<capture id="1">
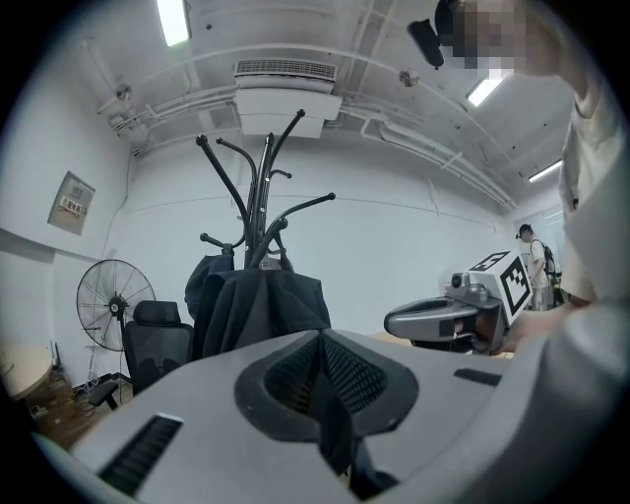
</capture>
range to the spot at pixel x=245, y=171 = 140 centimeters.
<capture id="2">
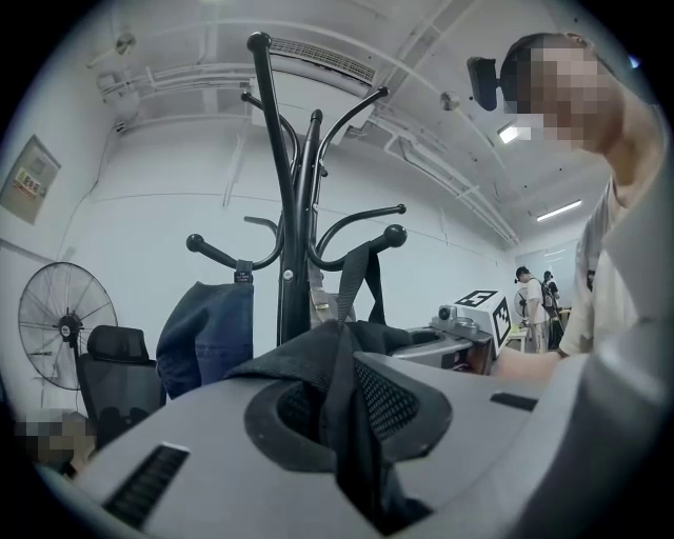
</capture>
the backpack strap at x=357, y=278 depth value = 14 centimeters.
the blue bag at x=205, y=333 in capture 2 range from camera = 11 centimeters.
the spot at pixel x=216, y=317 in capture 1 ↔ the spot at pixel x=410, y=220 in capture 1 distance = 202 centimeters.
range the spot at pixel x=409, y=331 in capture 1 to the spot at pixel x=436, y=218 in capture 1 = 235 centimeters.
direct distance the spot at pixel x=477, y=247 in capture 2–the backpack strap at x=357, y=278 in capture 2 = 357 centimeters.
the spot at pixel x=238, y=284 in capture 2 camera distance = 15 centimeters.
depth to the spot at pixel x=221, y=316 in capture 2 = 12 centimeters.
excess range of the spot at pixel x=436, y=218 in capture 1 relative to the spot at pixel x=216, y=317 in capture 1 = 159 centimeters.
